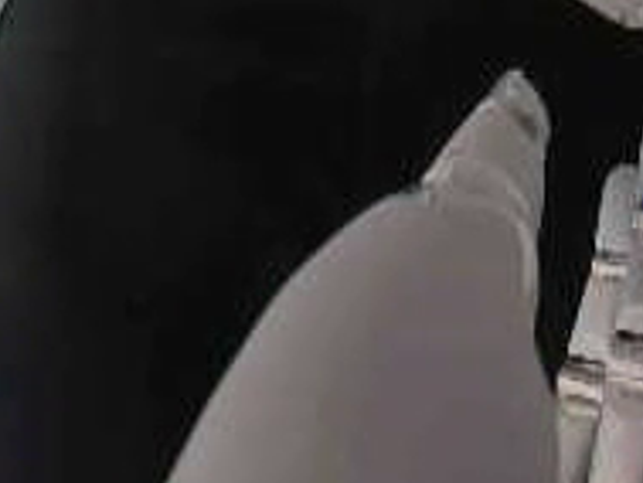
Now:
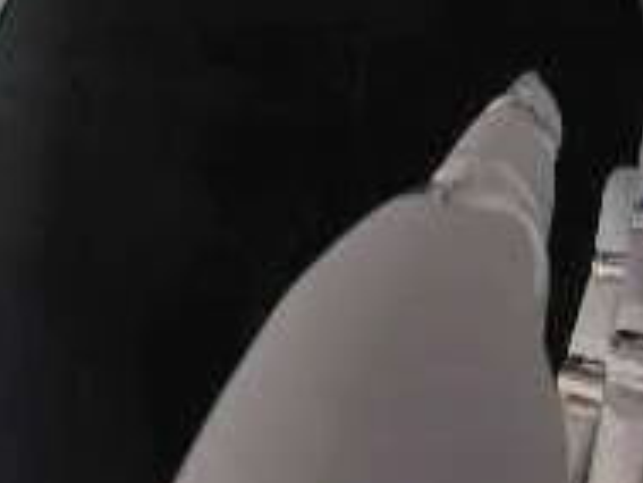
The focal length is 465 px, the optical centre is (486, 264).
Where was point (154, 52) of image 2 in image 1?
[172, 22]
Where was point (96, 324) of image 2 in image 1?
[107, 286]
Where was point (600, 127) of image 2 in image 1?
[600, 125]
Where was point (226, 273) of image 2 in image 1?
[237, 241]
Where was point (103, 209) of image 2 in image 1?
[117, 173]
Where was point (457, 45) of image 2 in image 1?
[471, 31]
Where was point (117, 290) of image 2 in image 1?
[128, 253]
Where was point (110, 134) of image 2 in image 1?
[126, 100]
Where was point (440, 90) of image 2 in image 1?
[452, 73]
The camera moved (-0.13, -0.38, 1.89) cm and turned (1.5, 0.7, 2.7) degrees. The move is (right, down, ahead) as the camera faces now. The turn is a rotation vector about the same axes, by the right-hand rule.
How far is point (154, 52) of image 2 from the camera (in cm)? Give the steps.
In image 1: (172, 22)
Lens distortion: too large to triangulate
Depth by eye ≈ 82.8 cm
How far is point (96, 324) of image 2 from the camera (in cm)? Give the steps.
In image 1: (107, 286)
Lens distortion: too large to triangulate
Depth by eye ≈ 68.3 cm
